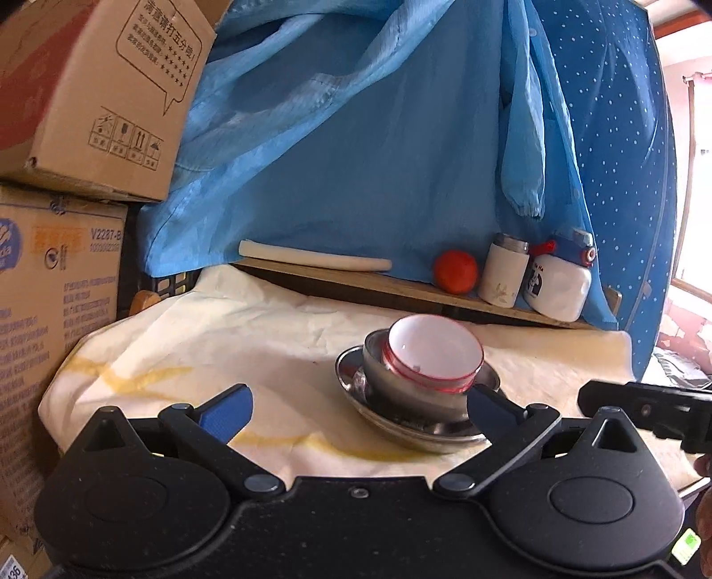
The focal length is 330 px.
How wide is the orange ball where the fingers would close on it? 7.2 cm
